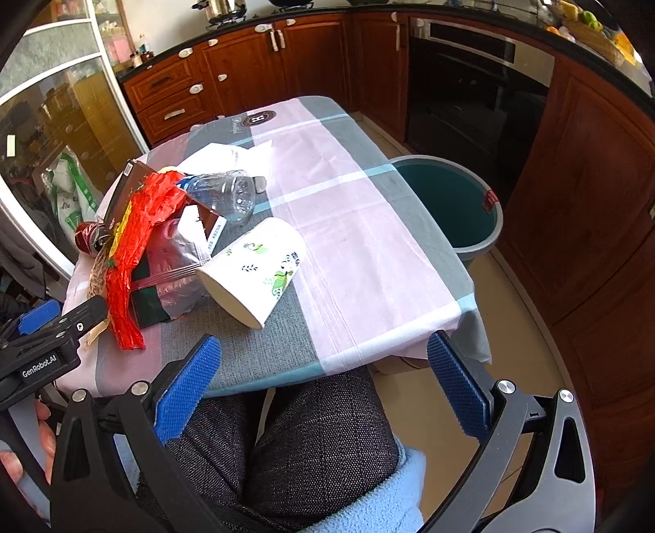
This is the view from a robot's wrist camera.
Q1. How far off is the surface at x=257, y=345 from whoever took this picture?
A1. ~20 centimeters

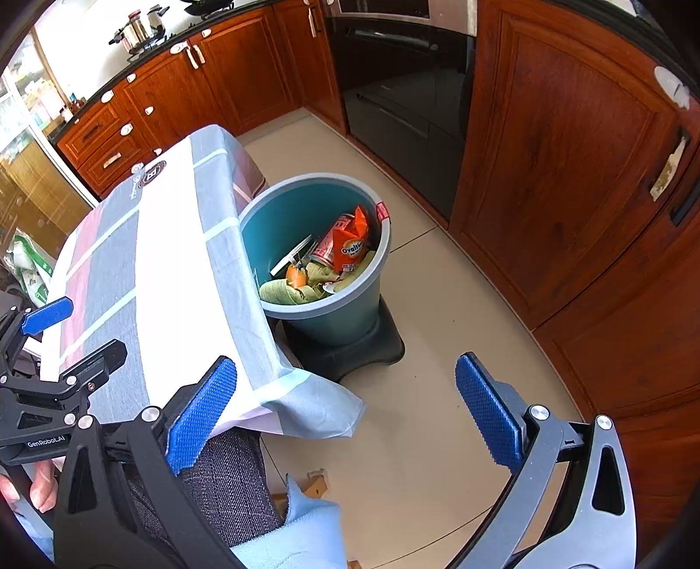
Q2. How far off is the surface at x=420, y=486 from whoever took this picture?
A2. ~49 centimeters

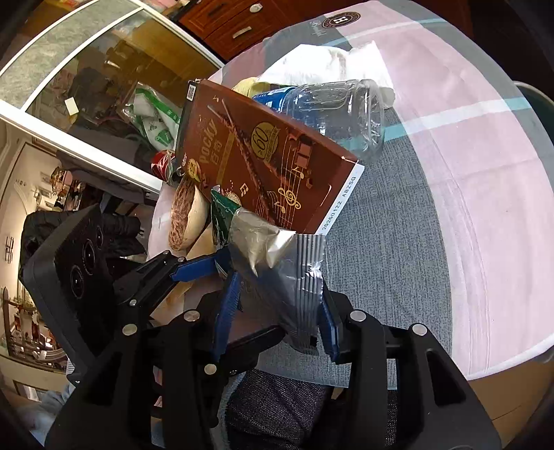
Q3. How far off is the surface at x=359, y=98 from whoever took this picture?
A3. ~12 centimeters

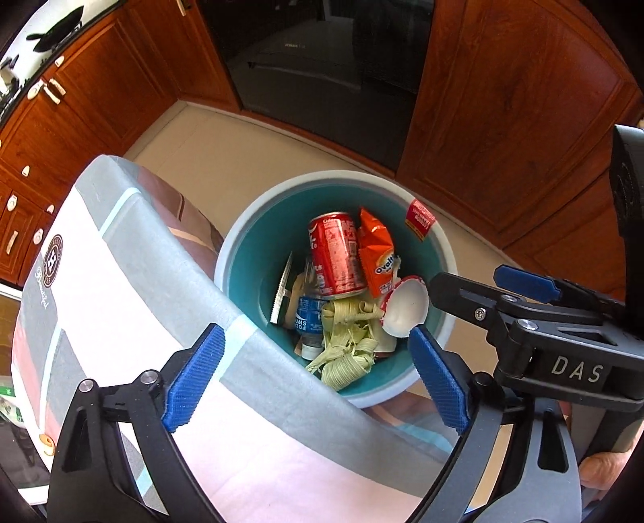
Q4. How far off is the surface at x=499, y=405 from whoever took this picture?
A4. ~5 centimeters

